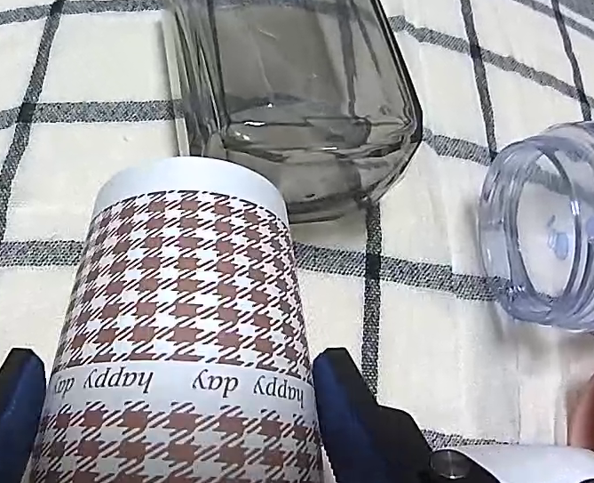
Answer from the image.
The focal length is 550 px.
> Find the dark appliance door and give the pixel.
I don't see the dark appliance door anywhere in the frame.
> the depth at the houndstooth-patterned paper cup at pixel x=185, y=382, in cm?
In this image, the depth of the houndstooth-patterned paper cup at pixel x=185, y=382 is roughly 9.1 centimeters.
